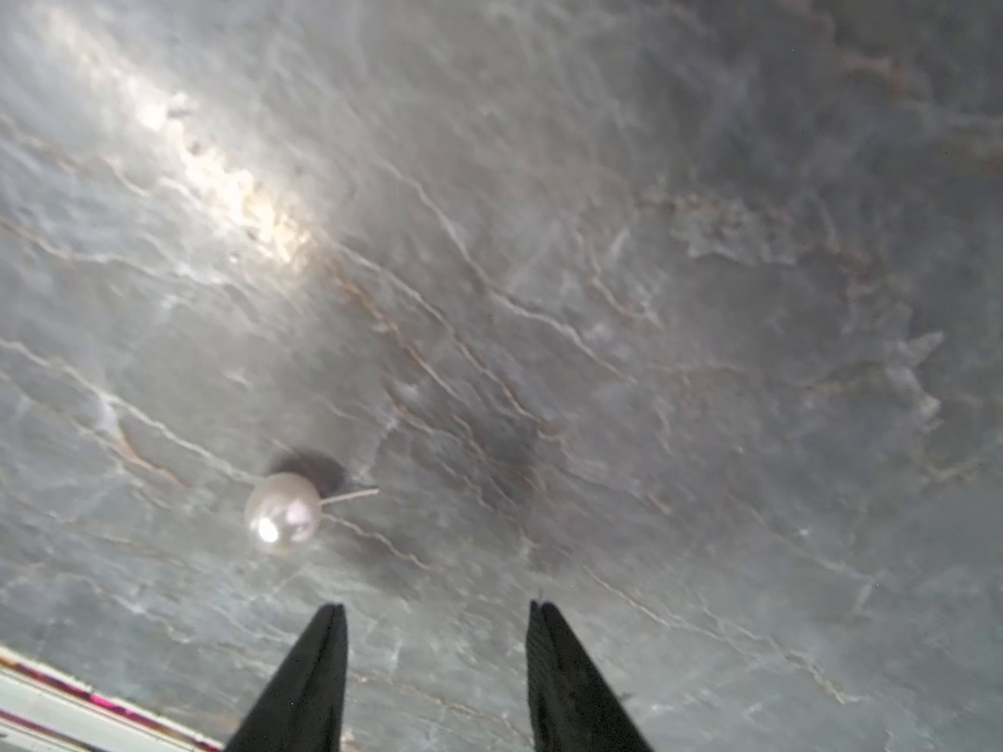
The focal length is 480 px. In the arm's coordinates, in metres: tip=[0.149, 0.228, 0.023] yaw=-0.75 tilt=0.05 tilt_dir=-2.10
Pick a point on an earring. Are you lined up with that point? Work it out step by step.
Earring: at (283, 513)
Spot straight below the gripper: (434, 576)
Error right in the picture ≈ -0.029 m
Error up in the picture ≈ 0.025 m
Picture right, in the arm's axes = (cos(yaw), sin(yaw)) = (cos(-0.75), sin(-0.75)) = (0.732, -0.682)
Picture up, in the arm's axes = (-sin(yaw), cos(yaw)) = (0.682, 0.732)
Move = error right * picture right + error up * picture up = -0.029 * (0.732, -0.682) + 0.025 * (0.682, 0.732) = (-0.004, 0.038) m
Target = tip + move = (0.149, 0.228) + (-0.004, 0.038) = (0.145, 0.266) m
Distance to move = sqrt((-0.004)^2 + 0.038^2) = 0.038 m
Lined up (within 0.02 m)? 0.038 >= 0.02, so no
